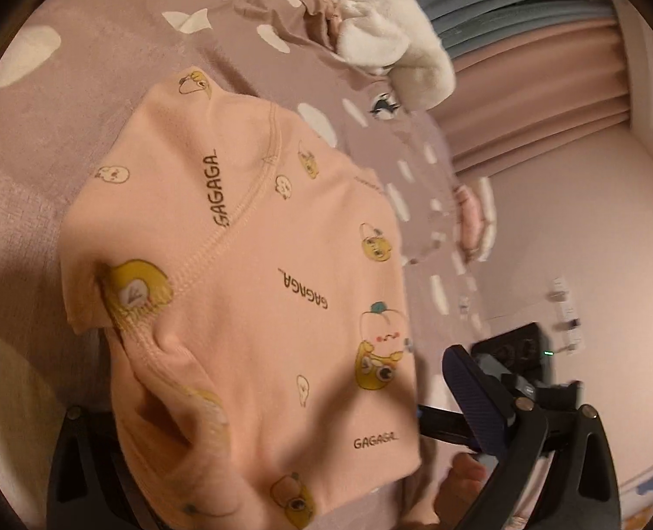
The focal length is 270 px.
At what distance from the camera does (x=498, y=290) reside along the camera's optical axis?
115.6 cm

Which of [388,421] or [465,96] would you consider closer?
[388,421]

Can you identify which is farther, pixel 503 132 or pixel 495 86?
pixel 503 132

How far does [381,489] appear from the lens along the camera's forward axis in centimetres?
12.7

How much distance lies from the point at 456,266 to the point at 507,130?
48.86 inches

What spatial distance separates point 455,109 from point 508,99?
0.348 metres

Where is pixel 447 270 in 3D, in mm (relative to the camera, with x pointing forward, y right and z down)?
(529, 258, 10)

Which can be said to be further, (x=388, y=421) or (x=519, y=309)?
(x=519, y=309)

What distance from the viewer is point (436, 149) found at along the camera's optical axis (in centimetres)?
101.1

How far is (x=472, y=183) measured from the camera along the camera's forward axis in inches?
30.48

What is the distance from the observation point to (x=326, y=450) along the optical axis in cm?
8.8

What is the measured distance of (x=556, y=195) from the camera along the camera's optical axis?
108.4 centimetres

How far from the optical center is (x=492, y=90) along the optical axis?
3.260 feet

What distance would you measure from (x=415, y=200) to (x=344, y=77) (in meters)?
0.292

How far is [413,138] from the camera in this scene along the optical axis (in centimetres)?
58.0

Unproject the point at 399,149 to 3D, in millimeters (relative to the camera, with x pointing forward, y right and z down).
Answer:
(557, 167, -267)

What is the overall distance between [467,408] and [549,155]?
6.457 ft

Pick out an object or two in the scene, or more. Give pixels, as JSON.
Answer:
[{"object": "mauve bedspread", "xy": [96, 97]}]
